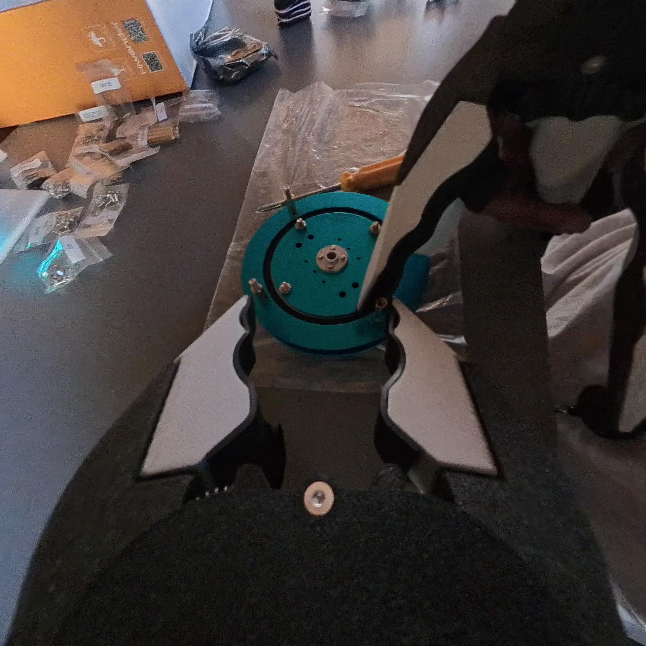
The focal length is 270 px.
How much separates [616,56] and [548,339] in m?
0.133

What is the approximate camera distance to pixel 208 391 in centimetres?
7.9

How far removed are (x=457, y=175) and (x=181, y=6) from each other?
1.428 feet

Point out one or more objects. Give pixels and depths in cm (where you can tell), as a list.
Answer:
- clear plastic sheet [314,122]
- orange-handled screwdriver [370,173]: 21.6 cm
- dark bag [230,52]: 31.7 cm
- teal round disc [314,325]: 15.6 cm
- brass standoff [381,302]: 14.7 cm
- orange box [70,52]: 28.0 cm

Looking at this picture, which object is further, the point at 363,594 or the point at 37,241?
the point at 37,241

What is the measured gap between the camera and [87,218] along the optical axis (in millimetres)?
252

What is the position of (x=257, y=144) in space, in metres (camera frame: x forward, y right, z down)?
(0.271, -0.065, -0.178)

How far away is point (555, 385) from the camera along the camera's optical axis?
0.505 ft

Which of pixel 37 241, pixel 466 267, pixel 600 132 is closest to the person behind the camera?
pixel 600 132

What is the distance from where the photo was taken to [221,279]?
0.210 meters

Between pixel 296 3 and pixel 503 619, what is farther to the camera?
pixel 296 3

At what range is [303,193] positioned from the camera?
0.771 feet

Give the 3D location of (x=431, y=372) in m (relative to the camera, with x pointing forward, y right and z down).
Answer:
(0.086, 0.034, 0.016)

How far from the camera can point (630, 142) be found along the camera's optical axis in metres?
0.107

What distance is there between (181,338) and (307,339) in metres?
0.101

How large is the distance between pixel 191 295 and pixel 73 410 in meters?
0.107

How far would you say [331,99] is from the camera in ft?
0.918

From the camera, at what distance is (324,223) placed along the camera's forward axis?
18.5 centimetres
